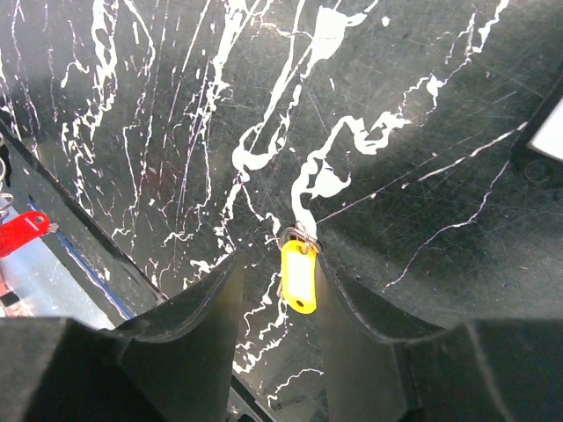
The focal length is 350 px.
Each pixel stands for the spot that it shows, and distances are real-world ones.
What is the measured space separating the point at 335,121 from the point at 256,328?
15.9 centimetres

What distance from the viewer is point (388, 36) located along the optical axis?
120 mm

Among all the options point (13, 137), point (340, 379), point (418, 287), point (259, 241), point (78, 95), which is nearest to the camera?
point (340, 379)

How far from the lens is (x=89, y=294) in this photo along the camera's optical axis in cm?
43.2

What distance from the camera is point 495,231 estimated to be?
0.410ft

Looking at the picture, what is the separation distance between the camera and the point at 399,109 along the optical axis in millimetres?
128

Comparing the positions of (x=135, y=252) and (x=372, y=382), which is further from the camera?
(x=135, y=252)

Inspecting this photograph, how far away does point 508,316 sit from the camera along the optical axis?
134 mm

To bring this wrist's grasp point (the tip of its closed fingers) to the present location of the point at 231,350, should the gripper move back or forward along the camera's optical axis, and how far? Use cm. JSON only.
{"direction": "back", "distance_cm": 3.4}

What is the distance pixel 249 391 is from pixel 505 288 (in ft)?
0.788

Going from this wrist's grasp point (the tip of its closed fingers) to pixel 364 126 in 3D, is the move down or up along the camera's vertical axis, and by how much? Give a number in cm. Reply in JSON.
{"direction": "up", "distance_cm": 5.5}

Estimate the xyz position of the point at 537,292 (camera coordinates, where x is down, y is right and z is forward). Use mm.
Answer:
(28, 94, 125)

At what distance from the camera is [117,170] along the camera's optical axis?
270 millimetres

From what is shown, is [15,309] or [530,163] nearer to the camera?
[530,163]

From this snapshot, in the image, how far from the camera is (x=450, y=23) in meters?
0.108

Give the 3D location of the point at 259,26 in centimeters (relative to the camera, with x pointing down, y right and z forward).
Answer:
(-8.1, -1.0, 14.8)

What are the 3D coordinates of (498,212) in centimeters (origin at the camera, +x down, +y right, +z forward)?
(-0.1, 7.7, 12.2)

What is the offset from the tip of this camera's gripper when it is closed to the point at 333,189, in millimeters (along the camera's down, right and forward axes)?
(-31, 25, 10)

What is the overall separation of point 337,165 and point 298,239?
0.157 ft

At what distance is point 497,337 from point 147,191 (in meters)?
0.255

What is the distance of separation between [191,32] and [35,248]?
477 mm

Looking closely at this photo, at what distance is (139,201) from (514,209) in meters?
0.244

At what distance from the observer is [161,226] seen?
0.263m

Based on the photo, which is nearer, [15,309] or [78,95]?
[78,95]

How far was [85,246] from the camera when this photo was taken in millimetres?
388

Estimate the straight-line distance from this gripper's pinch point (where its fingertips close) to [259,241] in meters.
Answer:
0.056

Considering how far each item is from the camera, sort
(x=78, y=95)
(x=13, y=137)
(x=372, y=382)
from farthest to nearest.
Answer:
(x=13, y=137)
(x=78, y=95)
(x=372, y=382)
